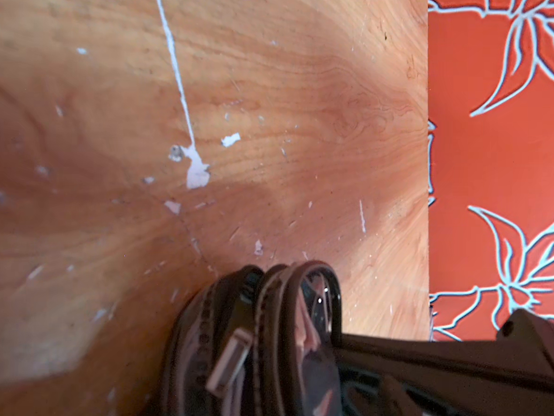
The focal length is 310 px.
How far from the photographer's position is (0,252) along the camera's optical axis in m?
0.061

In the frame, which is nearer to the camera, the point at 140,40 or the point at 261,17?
the point at 140,40

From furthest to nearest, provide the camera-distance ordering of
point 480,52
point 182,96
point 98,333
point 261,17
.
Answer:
point 480,52
point 261,17
point 182,96
point 98,333

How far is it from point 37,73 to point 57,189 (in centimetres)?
2.3

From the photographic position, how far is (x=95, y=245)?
0.076 m

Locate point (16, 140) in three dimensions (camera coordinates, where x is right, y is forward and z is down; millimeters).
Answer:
(-52, 63, -12)

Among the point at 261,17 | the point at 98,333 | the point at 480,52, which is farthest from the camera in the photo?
the point at 480,52

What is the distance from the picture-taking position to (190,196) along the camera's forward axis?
10.1cm

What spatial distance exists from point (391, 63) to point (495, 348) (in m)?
0.278

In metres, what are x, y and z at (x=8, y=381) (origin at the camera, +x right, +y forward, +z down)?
(-0.053, 0.062, 0.032)

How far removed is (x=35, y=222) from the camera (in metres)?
0.066

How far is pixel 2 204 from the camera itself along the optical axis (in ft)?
0.200

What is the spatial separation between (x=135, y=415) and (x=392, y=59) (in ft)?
1.115

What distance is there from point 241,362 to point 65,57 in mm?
75

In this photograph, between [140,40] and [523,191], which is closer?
[140,40]

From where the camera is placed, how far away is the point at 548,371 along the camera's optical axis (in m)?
0.105

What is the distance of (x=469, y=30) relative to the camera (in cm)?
56.9

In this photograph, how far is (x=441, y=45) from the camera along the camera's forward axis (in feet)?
1.954

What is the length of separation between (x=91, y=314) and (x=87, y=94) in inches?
1.91

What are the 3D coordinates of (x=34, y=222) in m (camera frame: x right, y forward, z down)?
(-0.050, 0.065, 0.003)

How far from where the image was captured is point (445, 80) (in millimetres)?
602

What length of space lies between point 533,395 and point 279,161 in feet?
0.392

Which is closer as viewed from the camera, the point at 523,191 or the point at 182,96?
the point at 182,96
